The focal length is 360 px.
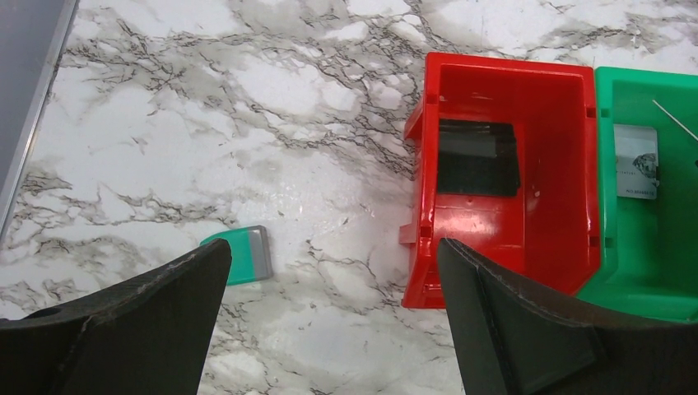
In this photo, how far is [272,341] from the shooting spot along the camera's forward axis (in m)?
0.289

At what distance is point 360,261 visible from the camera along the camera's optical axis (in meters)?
0.300

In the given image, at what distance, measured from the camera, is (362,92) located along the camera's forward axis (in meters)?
0.319

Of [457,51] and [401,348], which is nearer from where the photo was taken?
[401,348]

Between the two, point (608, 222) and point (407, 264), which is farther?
point (407, 264)

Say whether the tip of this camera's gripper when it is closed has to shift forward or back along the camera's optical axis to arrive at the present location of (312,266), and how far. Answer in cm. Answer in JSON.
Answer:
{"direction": "forward", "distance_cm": 14.9}

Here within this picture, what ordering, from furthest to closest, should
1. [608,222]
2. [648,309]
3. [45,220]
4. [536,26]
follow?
[536,26] → [45,220] → [648,309] → [608,222]

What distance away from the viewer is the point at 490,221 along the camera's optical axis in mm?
308

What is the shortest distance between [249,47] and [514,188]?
0.871 ft

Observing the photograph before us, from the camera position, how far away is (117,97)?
1.013ft

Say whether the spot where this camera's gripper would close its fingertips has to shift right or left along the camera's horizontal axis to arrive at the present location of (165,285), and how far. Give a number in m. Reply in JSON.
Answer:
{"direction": "left", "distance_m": 0.043}

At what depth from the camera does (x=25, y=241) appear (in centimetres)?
29.1

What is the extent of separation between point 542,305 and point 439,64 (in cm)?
19.9

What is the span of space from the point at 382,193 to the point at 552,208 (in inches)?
5.22

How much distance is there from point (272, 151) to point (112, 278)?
168 mm

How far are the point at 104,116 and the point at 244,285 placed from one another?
190mm

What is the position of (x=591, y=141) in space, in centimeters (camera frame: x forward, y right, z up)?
(23.9, 16.2, 4.1)

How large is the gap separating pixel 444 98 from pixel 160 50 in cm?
25.2

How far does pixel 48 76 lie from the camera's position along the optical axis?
31.1 cm

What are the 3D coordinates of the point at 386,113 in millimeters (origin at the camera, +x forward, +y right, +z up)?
(317, 30, 78)

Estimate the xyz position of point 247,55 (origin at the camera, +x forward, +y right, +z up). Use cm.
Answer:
(31.9, -9.5, 13.1)

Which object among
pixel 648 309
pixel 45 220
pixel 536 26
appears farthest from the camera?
pixel 536 26

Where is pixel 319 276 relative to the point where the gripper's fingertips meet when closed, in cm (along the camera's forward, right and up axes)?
(14.8, -2.0, -4.4)

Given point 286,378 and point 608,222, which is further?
point 286,378

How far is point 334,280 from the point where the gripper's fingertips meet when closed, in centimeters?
15.5

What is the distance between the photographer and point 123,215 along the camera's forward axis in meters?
0.296

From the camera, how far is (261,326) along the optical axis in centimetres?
29.0
